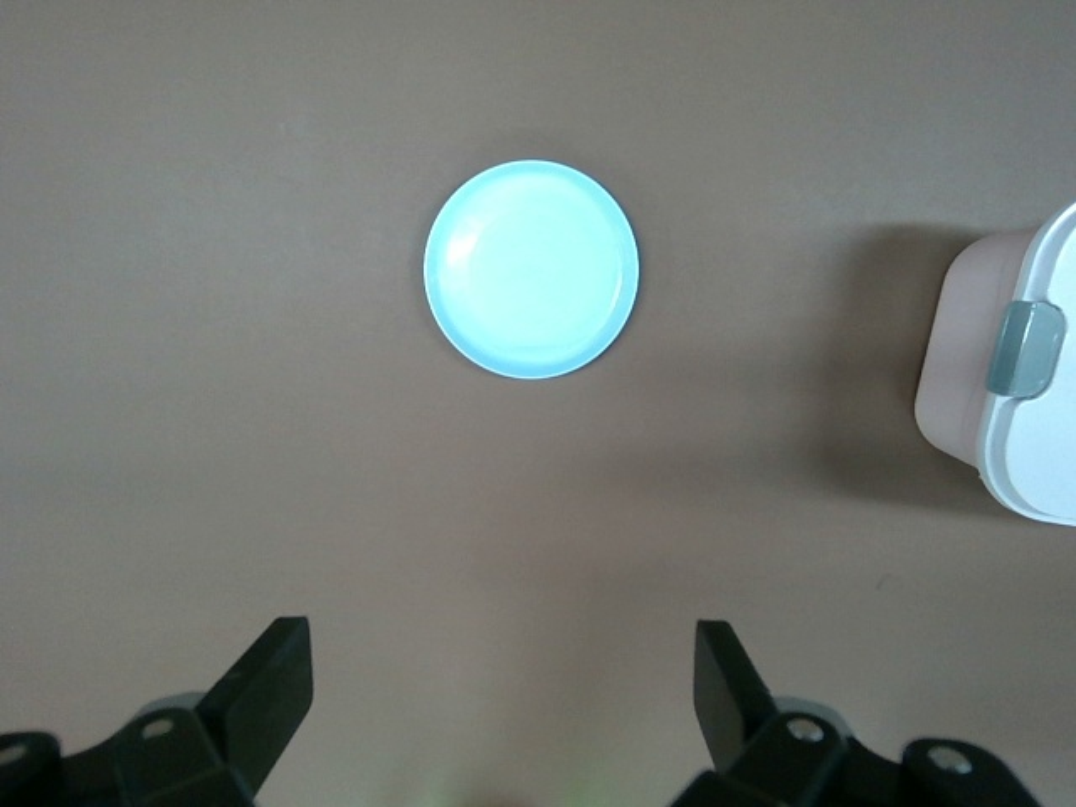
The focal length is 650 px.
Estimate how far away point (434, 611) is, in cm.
64.7
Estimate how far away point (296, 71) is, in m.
0.552
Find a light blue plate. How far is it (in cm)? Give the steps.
Position in the image: (532, 256)
Opposite edges: (532, 160), (532, 377)
Size in the image = 377 - 160 = 217 px
Physical size: about 18.6 cm
Distance = focal length * physical size / size in the image = 650 * 18.6 / 217 = 55.7 cm
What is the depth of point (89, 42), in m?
0.548
